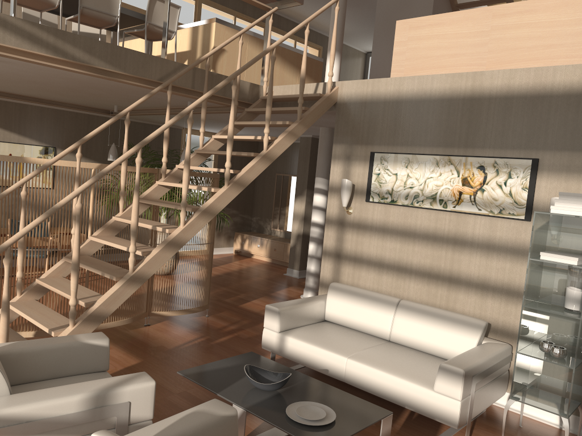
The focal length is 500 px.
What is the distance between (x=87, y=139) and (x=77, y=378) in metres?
2.13

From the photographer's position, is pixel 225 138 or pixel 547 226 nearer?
pixel 547 226

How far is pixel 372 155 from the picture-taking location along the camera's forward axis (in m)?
4.87

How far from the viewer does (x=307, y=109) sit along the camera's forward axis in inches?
195

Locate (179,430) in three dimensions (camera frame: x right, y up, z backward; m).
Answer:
(-0.47, -0.89, -2.12)

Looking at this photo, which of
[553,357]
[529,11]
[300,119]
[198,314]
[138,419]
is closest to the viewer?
[138,419]

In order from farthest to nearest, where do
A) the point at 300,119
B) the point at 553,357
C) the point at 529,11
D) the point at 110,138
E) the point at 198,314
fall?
1. the point at 110,138
2. the point at 198,314
3. the point at 300,119
4. the point at 529,11
5. the point at 553,357

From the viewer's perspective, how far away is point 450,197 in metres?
4.36

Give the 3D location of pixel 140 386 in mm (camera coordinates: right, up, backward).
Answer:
(-755, -843, -2522)

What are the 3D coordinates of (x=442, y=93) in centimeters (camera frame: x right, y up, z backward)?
(133, 109, -442)

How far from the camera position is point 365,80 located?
195 inches

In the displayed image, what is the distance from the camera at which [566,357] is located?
3.37 metres

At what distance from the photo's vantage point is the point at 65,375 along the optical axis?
2.97m

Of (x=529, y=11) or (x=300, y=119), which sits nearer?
(x=529, y=11)

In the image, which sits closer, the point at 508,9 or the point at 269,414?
the point at 269,414

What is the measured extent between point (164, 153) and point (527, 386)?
3657 mm

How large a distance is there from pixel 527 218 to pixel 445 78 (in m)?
1.40

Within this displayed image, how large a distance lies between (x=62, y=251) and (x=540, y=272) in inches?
247

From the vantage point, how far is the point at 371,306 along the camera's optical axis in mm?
4352

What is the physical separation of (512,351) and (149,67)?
404cm

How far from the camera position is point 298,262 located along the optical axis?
8521 millimetres

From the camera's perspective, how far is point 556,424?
3788 millimetres

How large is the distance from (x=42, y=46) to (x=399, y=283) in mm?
3651
